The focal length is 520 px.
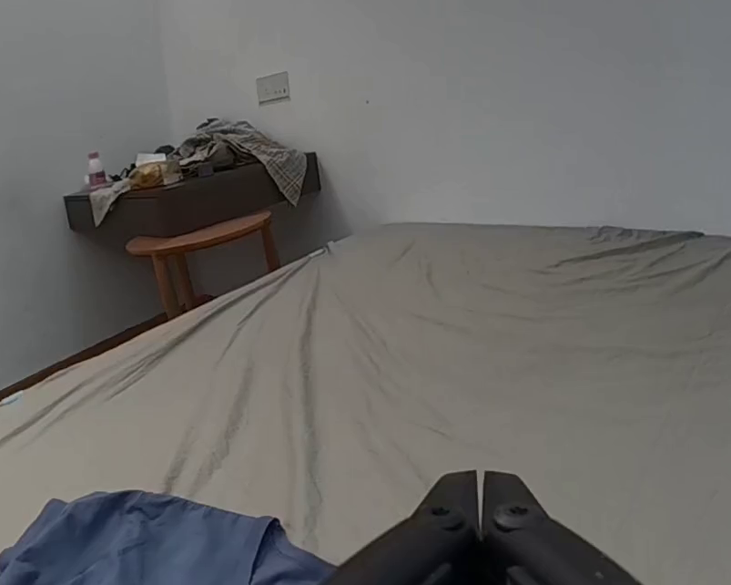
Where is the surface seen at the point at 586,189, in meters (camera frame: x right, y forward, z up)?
(0.554, 1.204, 0.259)

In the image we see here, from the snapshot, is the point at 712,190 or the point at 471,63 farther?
the point at 471,63

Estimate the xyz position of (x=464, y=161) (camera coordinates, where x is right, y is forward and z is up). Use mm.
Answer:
(273, 1404, 368)

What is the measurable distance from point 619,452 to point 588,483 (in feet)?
0.19

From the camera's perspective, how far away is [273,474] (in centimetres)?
56.5

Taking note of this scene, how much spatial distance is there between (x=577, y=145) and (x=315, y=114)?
913 mm

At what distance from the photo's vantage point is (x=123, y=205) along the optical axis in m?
1.56

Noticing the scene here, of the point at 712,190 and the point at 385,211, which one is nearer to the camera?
the point at 712,190

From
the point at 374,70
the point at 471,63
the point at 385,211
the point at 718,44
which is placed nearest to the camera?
the point at 718,44

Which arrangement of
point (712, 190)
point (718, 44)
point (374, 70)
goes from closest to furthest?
point (718, 44)
point (712, 190)
point (374, 70)

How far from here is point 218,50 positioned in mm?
1933

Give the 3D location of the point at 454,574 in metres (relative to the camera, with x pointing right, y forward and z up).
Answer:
(0.013, 0.079, -0.048)

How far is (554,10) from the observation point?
108.7 cm

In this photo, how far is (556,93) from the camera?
1164mm

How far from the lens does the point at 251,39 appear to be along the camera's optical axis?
5.885ft

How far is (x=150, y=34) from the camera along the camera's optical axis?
7.003 ft

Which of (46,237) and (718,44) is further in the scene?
(46,237)

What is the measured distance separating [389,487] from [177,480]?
25.7 centimetres

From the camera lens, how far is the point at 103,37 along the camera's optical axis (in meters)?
1.97

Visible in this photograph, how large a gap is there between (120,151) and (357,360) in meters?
1.89

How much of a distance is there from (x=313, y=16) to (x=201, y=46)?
0.69 m

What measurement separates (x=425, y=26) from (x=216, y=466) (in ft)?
4.11

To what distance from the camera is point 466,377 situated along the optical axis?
690 mm
